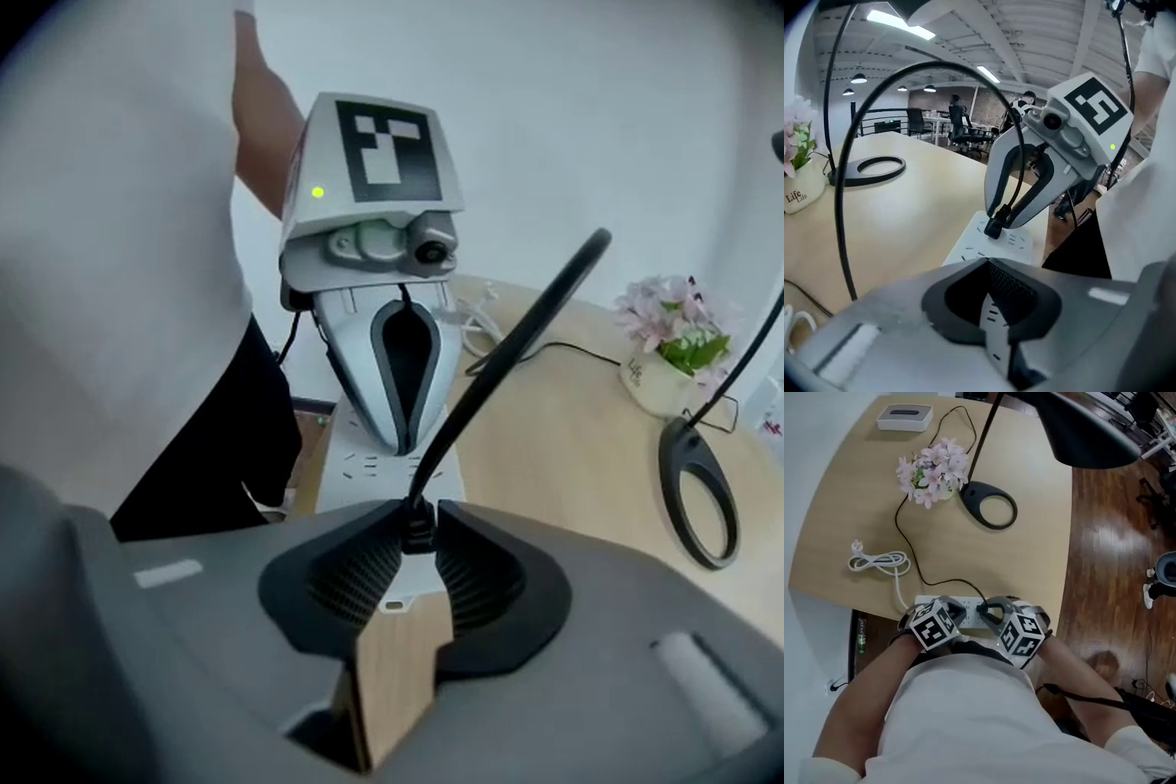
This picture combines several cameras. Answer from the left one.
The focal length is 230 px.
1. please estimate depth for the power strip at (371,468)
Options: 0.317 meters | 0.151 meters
0.151 meters
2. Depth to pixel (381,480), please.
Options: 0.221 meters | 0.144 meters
0.144 meters
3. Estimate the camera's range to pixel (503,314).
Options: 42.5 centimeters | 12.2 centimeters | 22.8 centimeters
42.5 centimeters
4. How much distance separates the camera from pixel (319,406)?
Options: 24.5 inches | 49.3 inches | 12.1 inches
49.3 inches
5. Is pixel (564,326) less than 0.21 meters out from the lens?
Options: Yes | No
No
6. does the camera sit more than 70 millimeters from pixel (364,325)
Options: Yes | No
Yes
